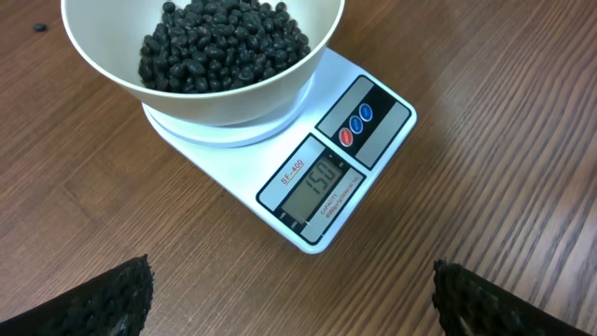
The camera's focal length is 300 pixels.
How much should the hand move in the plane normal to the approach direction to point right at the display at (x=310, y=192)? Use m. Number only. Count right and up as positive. 0.009, -0.042
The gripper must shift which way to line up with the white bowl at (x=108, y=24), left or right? left
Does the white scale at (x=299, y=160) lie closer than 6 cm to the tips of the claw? no
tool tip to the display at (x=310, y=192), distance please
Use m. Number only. 0.131
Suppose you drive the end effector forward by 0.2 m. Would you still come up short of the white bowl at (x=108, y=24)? no
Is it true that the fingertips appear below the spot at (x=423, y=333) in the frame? no
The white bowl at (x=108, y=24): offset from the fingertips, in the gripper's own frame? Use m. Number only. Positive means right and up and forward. -0.130, 0.071, 0.157
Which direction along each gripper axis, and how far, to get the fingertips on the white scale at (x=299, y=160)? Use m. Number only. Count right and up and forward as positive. 0.001, -0.023, 0.139
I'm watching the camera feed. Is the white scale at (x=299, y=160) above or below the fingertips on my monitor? above
